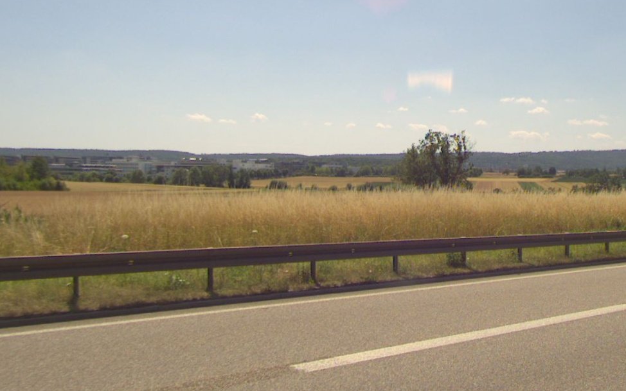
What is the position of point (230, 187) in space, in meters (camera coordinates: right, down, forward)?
(-1.77, -0.16, 14.42)

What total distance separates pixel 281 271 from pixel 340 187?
8.53 m

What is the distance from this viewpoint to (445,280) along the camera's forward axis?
40.2ft

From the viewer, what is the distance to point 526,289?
10835 mm

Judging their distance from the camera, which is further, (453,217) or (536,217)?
(536,217)

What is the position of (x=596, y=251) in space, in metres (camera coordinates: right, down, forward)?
(7.66, 1.47, 16.43)

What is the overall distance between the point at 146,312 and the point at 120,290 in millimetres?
873

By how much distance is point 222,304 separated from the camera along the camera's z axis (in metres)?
9.80

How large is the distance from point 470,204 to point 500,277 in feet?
21.8

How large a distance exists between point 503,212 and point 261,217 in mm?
7987

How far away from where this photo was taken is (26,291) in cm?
942

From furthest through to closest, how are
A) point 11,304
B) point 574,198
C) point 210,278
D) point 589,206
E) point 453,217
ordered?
point 574,198
point 589,206
point 453,217
point 210,278
point 11,304

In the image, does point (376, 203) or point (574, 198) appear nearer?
point (376, 203)

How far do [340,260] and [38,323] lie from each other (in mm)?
6380

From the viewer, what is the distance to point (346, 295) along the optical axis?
10468mm

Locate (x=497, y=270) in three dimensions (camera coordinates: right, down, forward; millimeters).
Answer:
(4012, 1567, 13429)

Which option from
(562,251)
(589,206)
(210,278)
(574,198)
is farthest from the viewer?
(574,198)

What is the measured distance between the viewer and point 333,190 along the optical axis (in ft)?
59.3

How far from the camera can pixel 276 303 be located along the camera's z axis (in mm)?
9759

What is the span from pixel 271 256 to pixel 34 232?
5276mm

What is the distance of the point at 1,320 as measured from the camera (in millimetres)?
8353

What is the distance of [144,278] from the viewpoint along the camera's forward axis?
10.4 metres

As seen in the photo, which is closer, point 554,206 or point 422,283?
point 422,283
